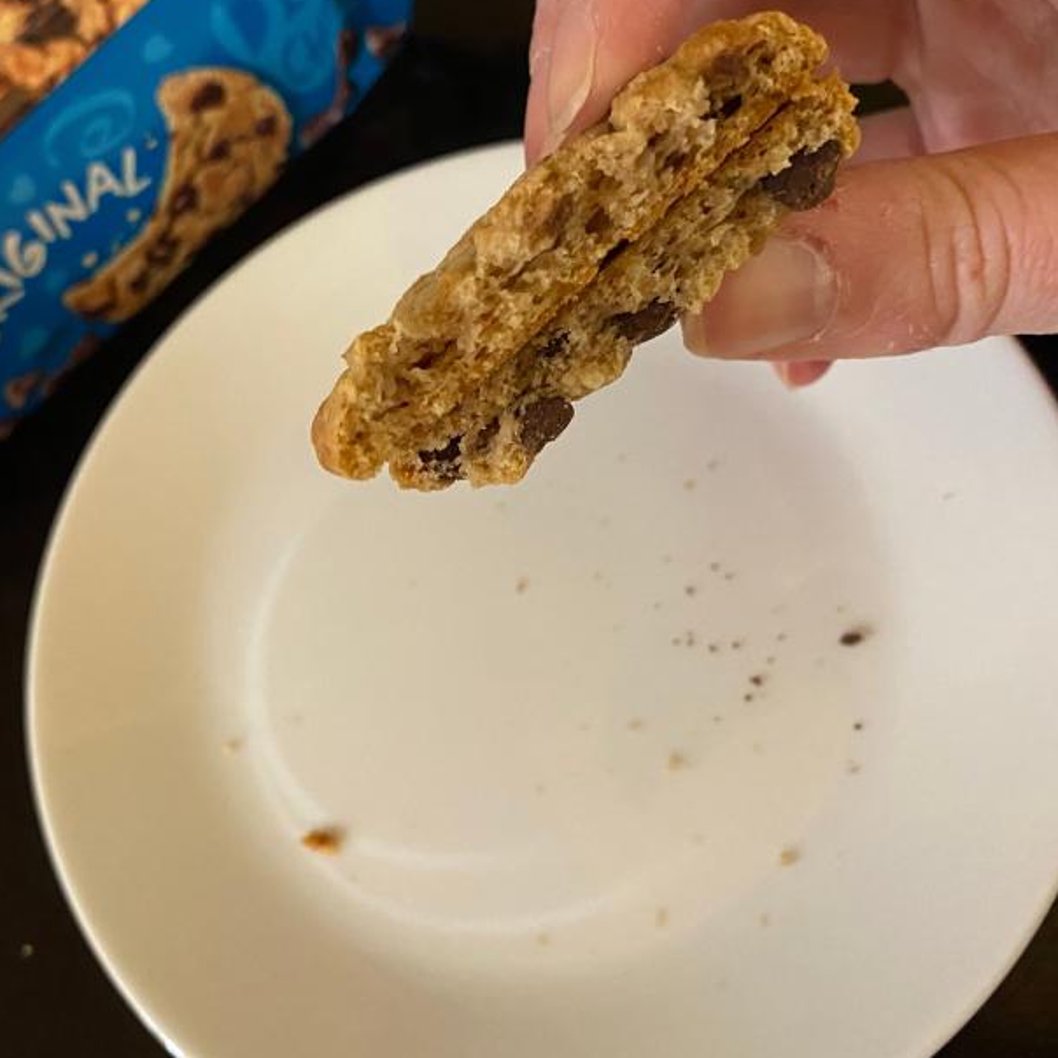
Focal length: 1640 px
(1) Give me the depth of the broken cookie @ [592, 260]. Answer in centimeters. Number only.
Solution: 14.3
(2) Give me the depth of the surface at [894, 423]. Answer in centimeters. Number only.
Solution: 20.8
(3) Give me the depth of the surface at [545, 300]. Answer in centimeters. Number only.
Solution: 14.3
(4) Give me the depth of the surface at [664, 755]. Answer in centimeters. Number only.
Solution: 20.3
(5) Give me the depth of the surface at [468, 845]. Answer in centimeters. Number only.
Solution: 20.2
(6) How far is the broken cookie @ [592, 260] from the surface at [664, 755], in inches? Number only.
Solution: 3.2
